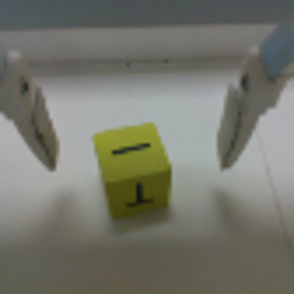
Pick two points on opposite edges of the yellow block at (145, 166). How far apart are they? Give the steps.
Real size ≈ 3.3 cm
Opposite edges: (102, 176), (170, 161)
Apparent size = √((170 − 102)² + (176 − 161)²) = 70 px
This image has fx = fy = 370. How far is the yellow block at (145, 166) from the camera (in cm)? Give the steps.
Distance = focal length × real size ÷ apparent size = 370 × 3.3 ÷ 70 = 17.4 cm
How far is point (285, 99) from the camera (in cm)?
26.3
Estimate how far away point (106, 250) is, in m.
0.20
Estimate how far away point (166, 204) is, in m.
0.21
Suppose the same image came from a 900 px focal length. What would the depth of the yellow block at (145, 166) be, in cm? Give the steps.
Distance = focal length × real size ÷ apparent size = 900 × 3.3 ÷ 70 = 42.4 cm
